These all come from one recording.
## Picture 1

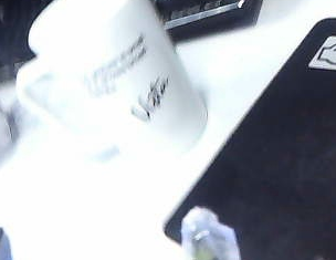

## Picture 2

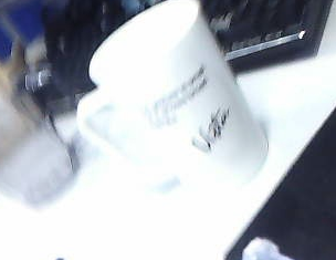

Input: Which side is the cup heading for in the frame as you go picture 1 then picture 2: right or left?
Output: Right
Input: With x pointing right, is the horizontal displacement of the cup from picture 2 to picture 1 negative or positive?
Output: Negative
